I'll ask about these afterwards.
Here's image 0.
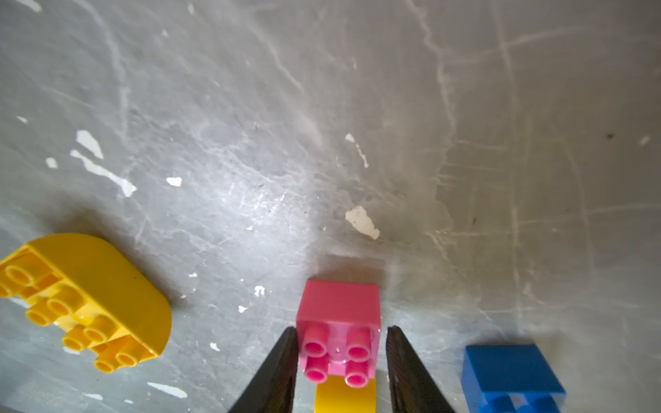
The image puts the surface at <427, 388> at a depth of 6.4 cm.
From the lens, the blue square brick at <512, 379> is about 10.0 cm away.
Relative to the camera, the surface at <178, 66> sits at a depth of 7.4 cm.
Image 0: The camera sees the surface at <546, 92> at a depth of 6.9 cm.
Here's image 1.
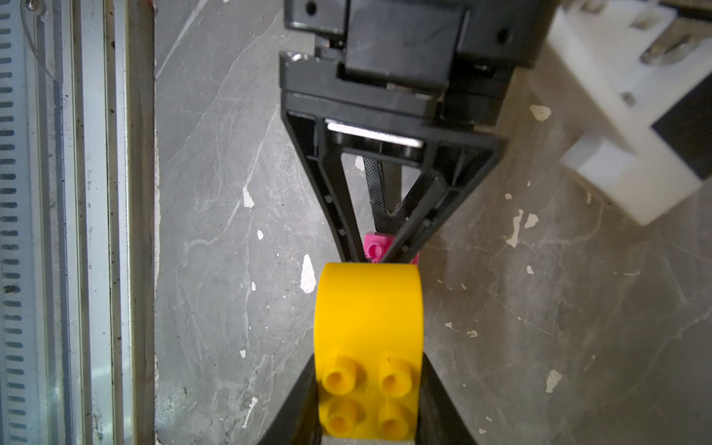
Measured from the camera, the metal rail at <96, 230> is 20.5 cm away.
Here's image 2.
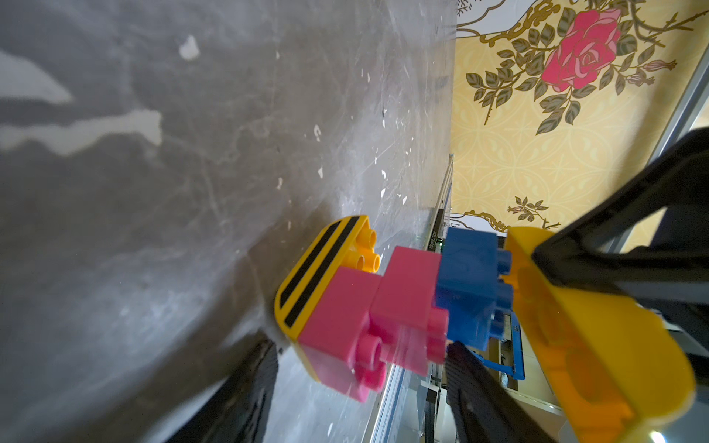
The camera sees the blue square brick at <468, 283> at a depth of 8.6 cm.
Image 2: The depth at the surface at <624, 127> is 50.9 cm.
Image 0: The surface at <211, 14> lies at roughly 6.7 cm from the camera.
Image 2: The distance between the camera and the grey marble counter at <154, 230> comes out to 5.7 cm.
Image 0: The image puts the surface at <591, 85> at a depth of 6.7 cm.
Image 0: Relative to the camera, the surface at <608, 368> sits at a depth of 11.6 cm.
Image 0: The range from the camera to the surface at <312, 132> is 7.9 cm.
